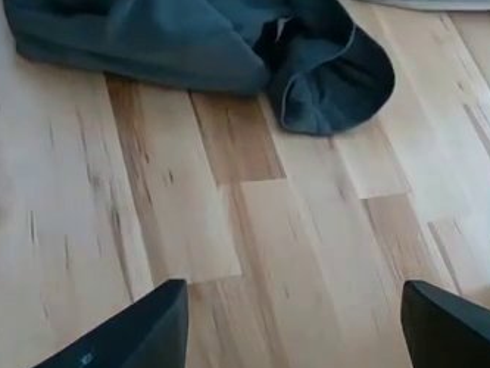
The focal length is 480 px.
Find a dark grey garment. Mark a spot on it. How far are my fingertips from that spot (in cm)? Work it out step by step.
Where the fingertips would meet: at (311, 298), depth ≈ 10.9 cm
Dark grey garment: at (177, 18), depth ≈ 24.2 cm
Forward = object depth − fingertip depth = 24.2 − 10.9 = 13.3 cm
Right of the fingertips ≈ -5.6 cm
Down from the fingertips ≈ -12.0 cm
Distance = √(forward² + right² + down²) = √(13.3² + (-5.6)² + (-12.0)²) = 18.8 cm
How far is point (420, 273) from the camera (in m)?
0.281
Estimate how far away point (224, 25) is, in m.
0.252
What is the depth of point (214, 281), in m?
0.229
